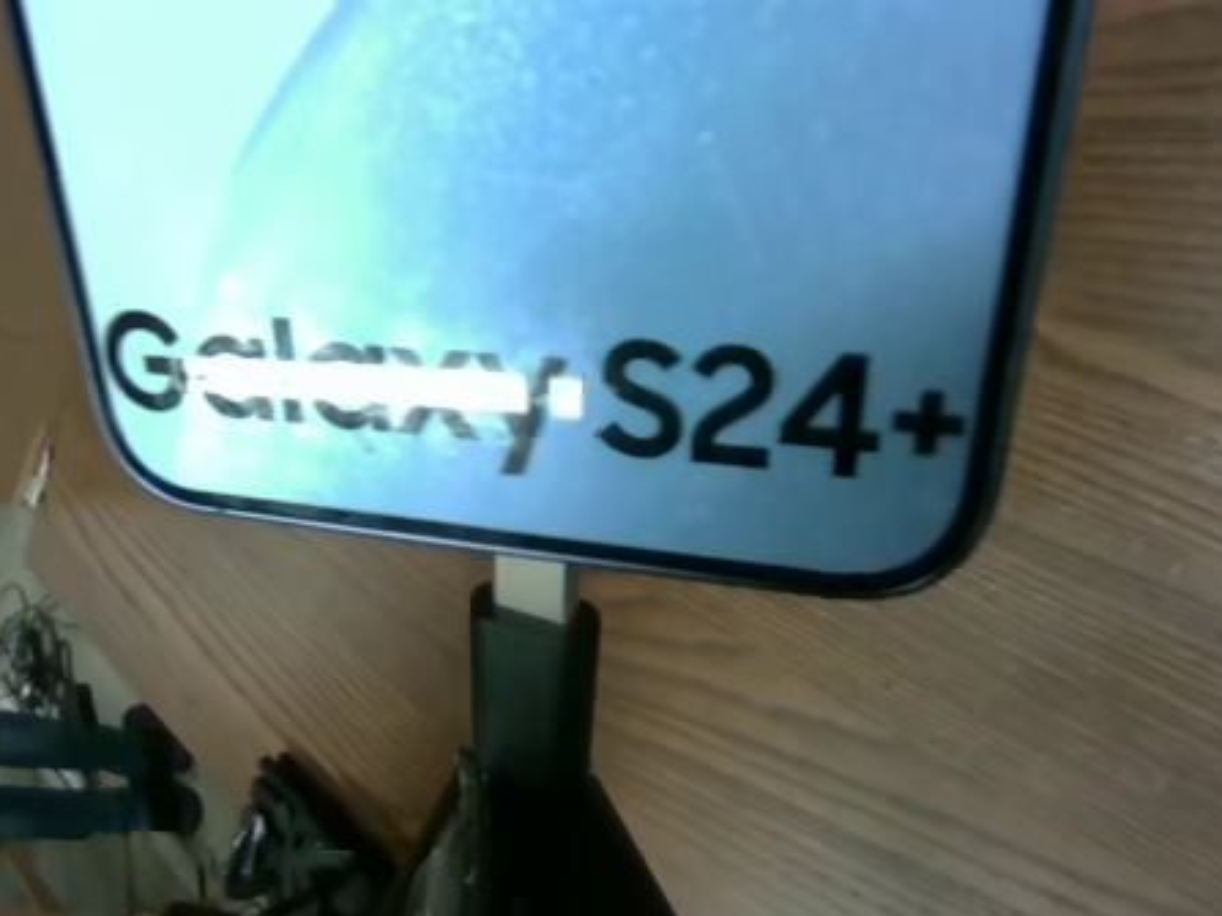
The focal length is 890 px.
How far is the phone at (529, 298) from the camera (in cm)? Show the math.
Physical size ≈ 7.3 cm
Edge pixels: (77, 298), (1034, 298)
Size in the image = 1034 - 77 = 957 px
Depth = focal length · physical size / size in the image = 890 · 7.3 / 957 = 6.8 cm
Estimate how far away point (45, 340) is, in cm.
74.9
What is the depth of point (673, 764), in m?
0.391
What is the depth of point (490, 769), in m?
0.087
